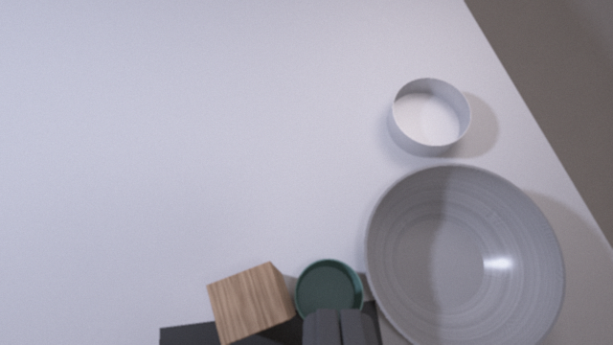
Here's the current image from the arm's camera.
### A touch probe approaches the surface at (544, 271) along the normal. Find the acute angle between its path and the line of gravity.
67°

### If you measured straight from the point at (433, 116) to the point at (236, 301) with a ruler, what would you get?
16.7 inches

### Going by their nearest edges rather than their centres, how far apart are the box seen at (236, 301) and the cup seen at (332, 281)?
0.3 inches

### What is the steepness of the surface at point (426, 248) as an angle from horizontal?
0°

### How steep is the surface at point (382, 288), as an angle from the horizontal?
53°

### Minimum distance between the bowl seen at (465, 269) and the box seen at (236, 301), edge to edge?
3.7 inches

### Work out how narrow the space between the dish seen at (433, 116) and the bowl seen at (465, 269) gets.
1.9 inches

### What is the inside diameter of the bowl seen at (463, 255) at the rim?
9.0 inches

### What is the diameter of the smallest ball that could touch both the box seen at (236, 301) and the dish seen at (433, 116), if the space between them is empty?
10.4 inches

